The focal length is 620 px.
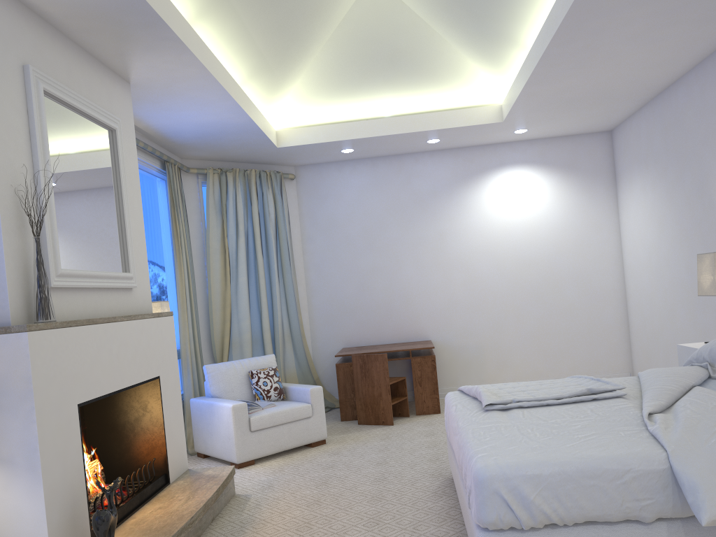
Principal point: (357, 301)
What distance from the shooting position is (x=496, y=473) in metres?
2.09

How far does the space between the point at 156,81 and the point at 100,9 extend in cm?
92

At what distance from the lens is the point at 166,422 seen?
349cm

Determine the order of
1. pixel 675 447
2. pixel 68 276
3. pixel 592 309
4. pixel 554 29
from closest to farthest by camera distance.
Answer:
pixel 675 447, pixel 68 276, pixel 554 29, pixel 592 309

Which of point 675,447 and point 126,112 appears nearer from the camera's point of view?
point 675,447

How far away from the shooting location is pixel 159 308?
152 inches

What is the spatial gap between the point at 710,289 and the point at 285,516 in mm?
2928

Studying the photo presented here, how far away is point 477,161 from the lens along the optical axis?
6214 mm

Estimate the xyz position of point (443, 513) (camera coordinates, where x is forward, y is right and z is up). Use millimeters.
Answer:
(3089, 427, -1057)

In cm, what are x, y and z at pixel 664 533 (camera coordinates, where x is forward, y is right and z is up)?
(208, 103, -78)

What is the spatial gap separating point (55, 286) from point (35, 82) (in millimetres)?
868

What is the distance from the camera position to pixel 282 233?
607cm

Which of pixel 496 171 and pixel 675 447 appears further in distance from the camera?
pixel 496 171

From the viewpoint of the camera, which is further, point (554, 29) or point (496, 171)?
point (496, 171)

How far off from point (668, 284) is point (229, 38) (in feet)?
12.8

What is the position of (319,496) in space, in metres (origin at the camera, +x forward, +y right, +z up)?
(3.53, -0.22, -1.11)

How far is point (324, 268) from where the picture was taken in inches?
250

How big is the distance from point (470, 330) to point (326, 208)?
6.27ft

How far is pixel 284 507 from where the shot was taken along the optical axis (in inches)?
134

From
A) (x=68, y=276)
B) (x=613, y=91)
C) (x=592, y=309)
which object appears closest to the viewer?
(x=68, y=276)

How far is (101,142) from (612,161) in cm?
485

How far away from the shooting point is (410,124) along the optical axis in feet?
17.8

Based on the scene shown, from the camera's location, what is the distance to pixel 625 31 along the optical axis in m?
3.60
